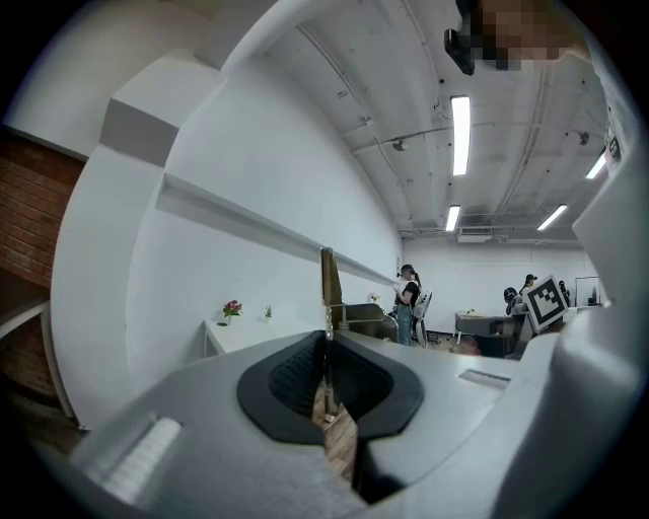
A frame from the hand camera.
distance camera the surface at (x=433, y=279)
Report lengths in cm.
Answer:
About 438.7 cm
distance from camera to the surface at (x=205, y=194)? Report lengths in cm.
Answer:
About 70.0 cm
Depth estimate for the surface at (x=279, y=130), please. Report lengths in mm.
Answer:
About 1021 mm
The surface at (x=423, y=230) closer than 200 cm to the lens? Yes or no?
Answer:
No
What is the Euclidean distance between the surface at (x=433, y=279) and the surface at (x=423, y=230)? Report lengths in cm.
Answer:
About 163.3 cm
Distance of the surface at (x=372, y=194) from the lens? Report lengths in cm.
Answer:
About 271.6 cm
